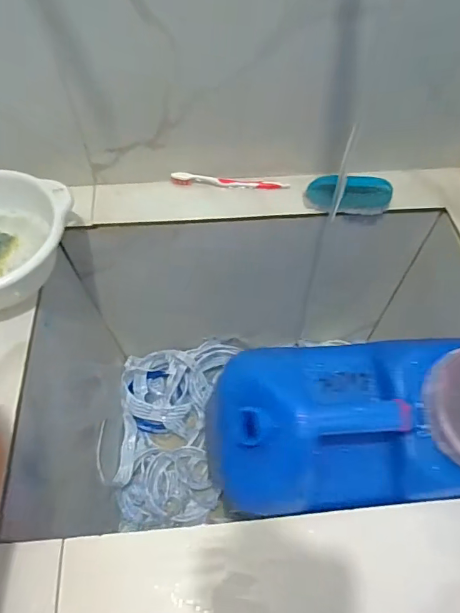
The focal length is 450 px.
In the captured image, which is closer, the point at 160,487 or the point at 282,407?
the point at 282,407

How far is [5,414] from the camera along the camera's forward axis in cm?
51.5

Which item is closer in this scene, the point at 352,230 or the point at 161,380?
the point at 352,230

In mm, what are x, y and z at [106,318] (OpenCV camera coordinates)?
(-230, 22, 847)

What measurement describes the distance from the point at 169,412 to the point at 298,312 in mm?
322

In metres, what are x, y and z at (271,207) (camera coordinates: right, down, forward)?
(0.064, -0.152, 0.695)

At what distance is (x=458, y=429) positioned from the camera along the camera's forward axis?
426mm

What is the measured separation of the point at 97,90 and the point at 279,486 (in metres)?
0.530

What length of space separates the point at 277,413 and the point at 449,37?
1.816 ft

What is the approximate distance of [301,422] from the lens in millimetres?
408

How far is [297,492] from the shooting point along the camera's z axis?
0.417 m

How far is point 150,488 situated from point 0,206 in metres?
0.532

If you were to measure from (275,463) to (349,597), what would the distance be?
0.476ft

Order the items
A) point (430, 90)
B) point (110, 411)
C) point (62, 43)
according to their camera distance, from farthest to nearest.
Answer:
point (110, 411)
point (430, 90)
point (62, 43)

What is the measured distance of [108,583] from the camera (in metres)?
0.425

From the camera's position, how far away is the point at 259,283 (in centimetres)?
88.2

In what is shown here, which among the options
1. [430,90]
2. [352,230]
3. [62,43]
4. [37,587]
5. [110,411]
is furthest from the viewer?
[110,411]

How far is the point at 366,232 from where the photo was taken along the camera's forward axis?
0.809 meters

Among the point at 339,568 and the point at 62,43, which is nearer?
the point at 339,568

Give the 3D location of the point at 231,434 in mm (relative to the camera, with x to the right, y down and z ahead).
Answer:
(2, 125, 446)

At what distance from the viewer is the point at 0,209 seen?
0.642m

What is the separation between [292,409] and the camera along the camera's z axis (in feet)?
1.371

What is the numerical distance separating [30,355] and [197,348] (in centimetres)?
41.2
